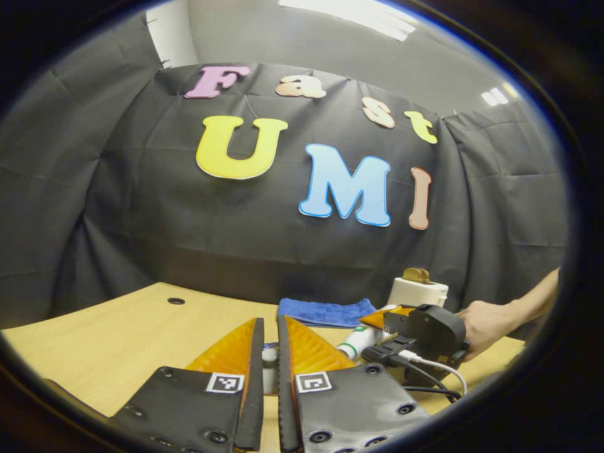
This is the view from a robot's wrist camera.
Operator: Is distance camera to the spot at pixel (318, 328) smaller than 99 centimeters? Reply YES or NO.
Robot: YES
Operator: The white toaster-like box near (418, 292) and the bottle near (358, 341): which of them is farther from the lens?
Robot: the white toaster-like box
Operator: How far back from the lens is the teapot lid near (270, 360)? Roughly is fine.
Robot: 8 centimeters
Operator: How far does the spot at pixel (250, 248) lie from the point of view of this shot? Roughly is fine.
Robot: 70 centimeters
